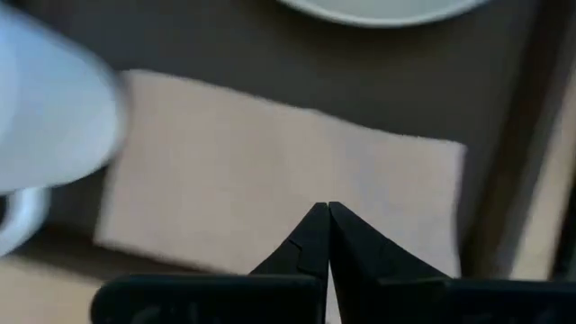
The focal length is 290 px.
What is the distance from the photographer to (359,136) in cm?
19.2

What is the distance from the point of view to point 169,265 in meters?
0.19

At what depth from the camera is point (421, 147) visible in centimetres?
19.4

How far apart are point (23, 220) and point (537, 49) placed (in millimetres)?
350

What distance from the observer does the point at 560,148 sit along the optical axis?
19.8 centimetres

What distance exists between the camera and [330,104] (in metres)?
0.19

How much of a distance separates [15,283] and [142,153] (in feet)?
0.39

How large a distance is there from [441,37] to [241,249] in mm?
194

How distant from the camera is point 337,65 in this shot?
190mm

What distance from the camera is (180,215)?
0.19 meters

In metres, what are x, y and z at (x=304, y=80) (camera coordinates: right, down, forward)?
(0.009, -0.055, 0.189)

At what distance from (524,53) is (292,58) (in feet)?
0.51

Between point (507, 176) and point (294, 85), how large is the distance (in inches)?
6.18

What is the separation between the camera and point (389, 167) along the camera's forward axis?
19.4 centimetres

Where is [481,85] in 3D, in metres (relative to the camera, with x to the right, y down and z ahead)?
(0.128, -0.053, 0.194)

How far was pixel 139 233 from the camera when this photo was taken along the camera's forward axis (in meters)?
0.19

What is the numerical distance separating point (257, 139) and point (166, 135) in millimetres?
60

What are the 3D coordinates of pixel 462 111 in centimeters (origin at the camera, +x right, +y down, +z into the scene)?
(11.5, -3.6, 19.4)
